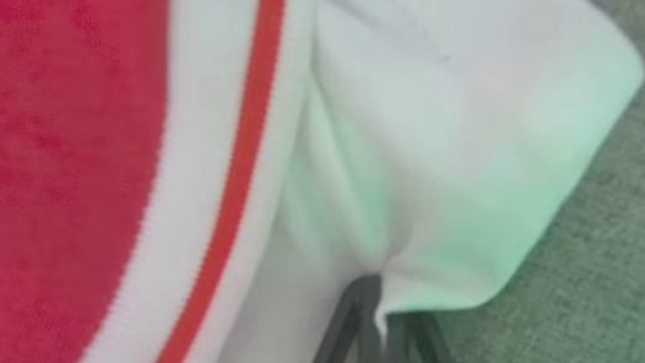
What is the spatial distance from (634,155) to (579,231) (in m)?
0.012

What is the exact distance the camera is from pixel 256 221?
0.088m

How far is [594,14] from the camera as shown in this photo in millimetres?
75

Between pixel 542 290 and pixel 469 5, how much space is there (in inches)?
1.56

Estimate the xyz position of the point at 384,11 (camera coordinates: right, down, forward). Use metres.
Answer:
(0.009, -0.023, 0.083)

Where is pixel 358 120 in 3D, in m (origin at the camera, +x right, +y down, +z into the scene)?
(0.005, -0.008, 0.084)

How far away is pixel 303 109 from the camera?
3.42 inches

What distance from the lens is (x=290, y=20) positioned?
0.277ft

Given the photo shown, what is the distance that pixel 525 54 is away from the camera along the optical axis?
7.7cm

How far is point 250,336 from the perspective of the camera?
0.305 feet

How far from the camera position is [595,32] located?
0.075m

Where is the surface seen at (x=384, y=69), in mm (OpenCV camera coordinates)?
(9, -15, 82)

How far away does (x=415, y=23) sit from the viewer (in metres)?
0.082

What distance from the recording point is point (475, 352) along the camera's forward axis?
0.275 feet
